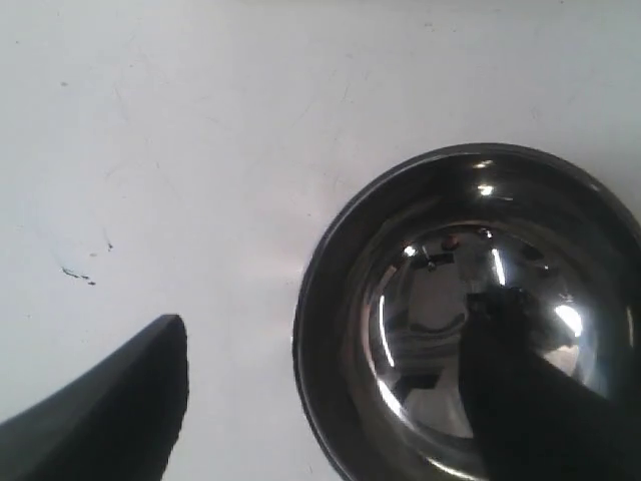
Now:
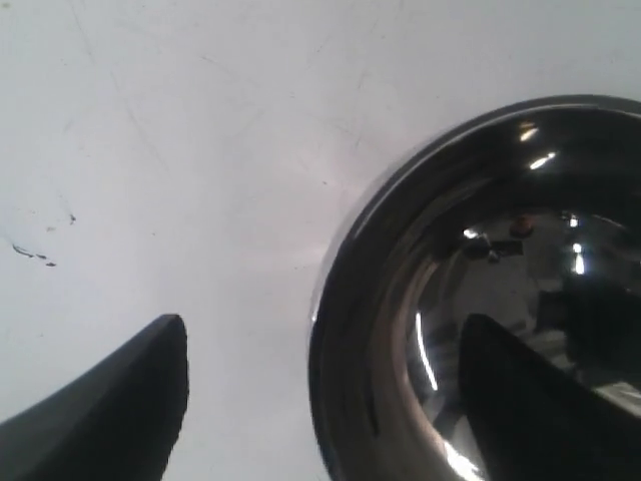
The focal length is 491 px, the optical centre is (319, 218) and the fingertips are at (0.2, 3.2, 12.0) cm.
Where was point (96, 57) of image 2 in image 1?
[131, 121]
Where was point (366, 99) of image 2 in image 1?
[340, 149]
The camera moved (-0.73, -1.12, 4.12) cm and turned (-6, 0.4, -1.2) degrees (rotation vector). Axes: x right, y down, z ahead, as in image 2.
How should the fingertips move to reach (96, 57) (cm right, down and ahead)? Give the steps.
Match in image 1: (131, 121)
Lens distortion: small
Without the rotation = (131, 121) rotated by (6, -0.4, 1.2) degrees = (125, 62)
Parallax in x = 125 - 96 = 29 px
Pixels from centre = 125 - 319 = -194 px
Depth = (focal length * move right - pixels from centre * move ahead) / parallax = (491 * (-0.73) - (-194) * 4.12) / 29 = (-358.43 - (-799.28)) / 29 = 440.85 / 29 = 15.2 cm
Right of the camera = (x - centre x) * depth / focal length = (96 - 319) * 15.2 / 491 = -6.9 cm
Down from the camera = (y - centre y) * depth / focal length = (57 - 218) * 15.2 / 491 = -5.0 cm
Offset = (right, down, depth) - fingertips = (-6.9, -5.0, 15.2) - (0.2, 3.2, 12.0) = (-7.1, -8.2, 3.2) cm
Is that point where the fingertips would close? no
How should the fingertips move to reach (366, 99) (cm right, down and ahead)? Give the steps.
Match in image 1: (340, 149)
Lens distortion: small
Without the rotation = (340, 149) rotated by (6, -0.4, 1.2) degrees = (339, 96)
Parallax in x = 339 - 366 = -27 px
Pixels from centre = 339 - 319 = 20 px
Depth = (focal length * move right - pixels from centre * move ahead) / parallax = (491 * (-0.73) - 20 * 4.12) / (-27) = (-358.43 - 82.4) / (-27) = -440.83 / (-27) = 16.3 cm
Right of the camera = (x - centre x) * depth / focal length = (366 - 319) * 16.3 / 491 = 1.6 cm
Down from the camera = (y - centre y) * depth / focal length = (99 - 218) * 16.3 / 491 = -4.0 cm
Offset = (right, down, depth) - fingertips = (1.6, -4.0, 16.3) - (0.2, 3.2, 12.0) = (1.4, -7.2, 4.3) cm
Is that point where the fingertips would close? no
